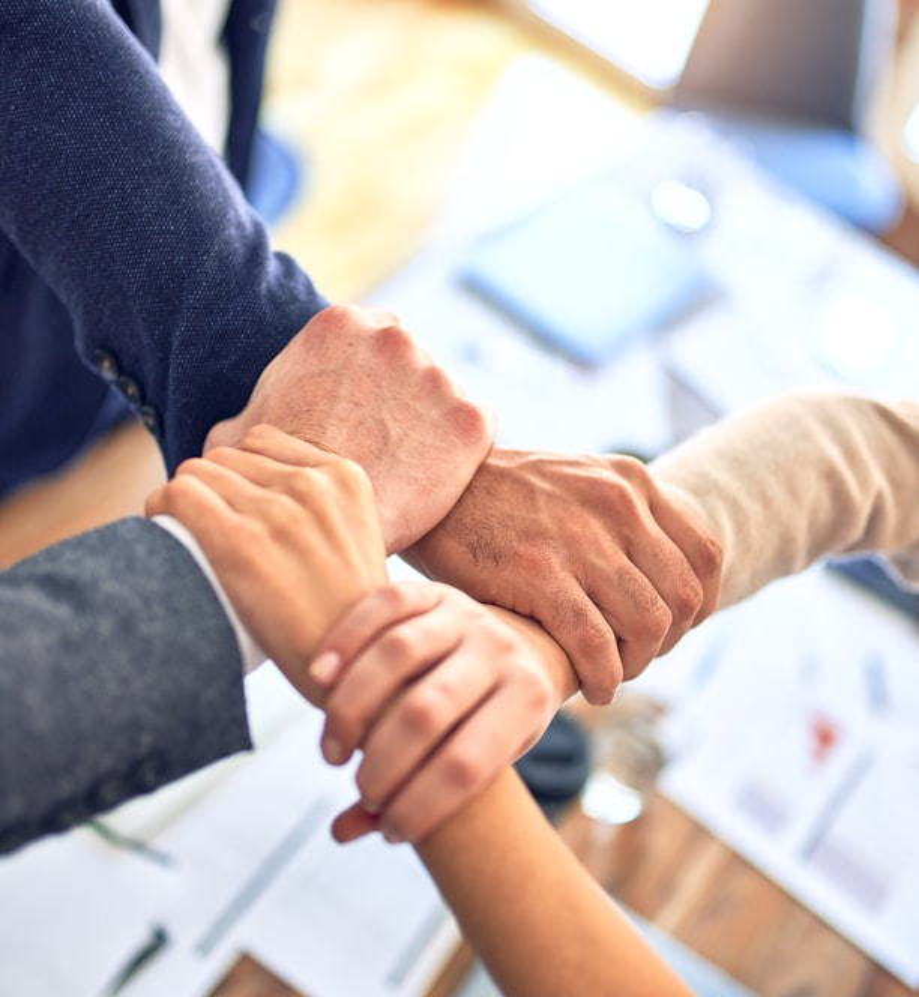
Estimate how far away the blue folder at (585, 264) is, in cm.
148.7
